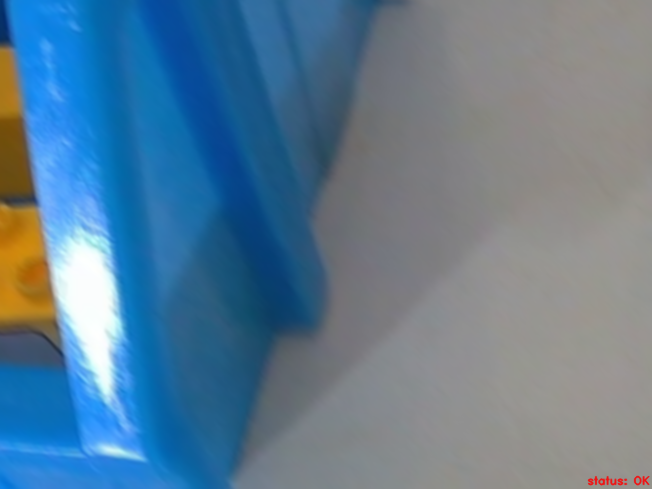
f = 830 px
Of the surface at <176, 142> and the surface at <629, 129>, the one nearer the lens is the surface at <176, 142>.
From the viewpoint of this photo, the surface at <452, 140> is 23.4 cm away.
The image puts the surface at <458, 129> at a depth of 23.6 cm.
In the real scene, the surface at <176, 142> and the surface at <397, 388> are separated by 7.7 cm, point to point.
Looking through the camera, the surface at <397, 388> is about 18.5 cm away.
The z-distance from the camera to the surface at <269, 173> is 16.7 cm.
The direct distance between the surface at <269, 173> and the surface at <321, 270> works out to 4.1 cm.
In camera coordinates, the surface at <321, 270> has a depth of 20.0 cm.
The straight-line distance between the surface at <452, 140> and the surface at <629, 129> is 4.8 cm.
